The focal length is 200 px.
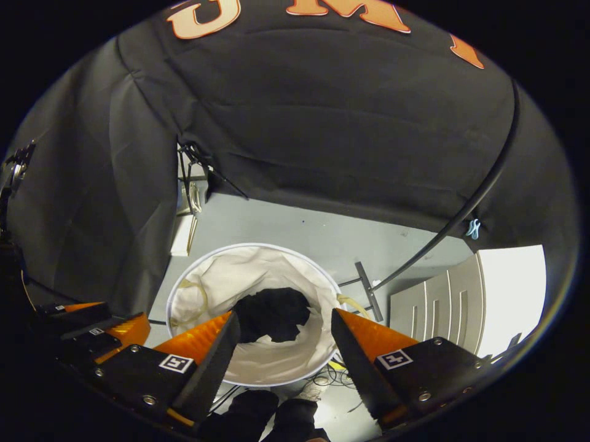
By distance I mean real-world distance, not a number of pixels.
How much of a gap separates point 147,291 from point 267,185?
87.8 centimetres

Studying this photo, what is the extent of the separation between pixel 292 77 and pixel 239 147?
422 millimetres

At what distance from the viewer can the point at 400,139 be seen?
23.40 inches

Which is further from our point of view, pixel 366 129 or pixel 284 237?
pixel 284 237

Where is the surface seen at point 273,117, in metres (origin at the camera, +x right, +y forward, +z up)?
(-0.073, 0.626, 0.429)

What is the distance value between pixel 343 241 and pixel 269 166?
530 millimetres

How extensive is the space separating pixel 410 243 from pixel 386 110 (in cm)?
73.0

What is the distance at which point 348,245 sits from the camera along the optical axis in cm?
91.8

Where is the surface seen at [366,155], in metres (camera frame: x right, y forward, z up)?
(0.281, 0.694, 0.291)

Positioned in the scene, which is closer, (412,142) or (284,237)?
(412,142)

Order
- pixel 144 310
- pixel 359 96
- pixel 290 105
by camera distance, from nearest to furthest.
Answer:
pixel 359 96 → pixel 290 105 → pixel 144 310

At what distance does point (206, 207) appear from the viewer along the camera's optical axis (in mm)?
1052

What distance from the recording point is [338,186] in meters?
0.878

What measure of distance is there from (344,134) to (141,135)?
0.839 meters

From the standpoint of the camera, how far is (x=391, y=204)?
905 millimetres

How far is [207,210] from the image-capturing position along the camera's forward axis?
104.1 cm

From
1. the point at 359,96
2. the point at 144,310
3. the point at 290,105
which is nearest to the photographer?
the point at 359,96

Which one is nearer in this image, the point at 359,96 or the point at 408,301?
the point at 359,96

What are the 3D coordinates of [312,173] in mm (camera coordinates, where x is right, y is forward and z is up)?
(79, 845, 238)

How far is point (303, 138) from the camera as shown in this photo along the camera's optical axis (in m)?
0.689

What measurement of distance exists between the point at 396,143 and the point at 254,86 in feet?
1.804

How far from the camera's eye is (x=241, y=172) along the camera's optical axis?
0.925 m

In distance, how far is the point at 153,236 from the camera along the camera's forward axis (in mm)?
759
